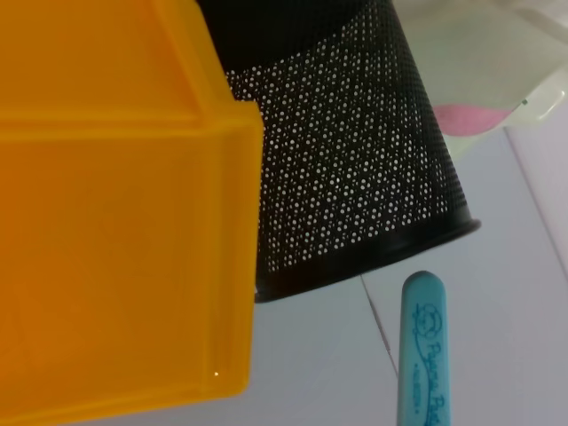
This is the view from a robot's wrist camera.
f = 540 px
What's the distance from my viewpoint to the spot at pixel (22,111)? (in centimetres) Close to 8.9 centimeters.
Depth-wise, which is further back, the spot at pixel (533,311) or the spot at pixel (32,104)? My answer is the spot at pixel (533,311).
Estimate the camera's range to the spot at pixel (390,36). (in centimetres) It's 18.0 centimeters away.
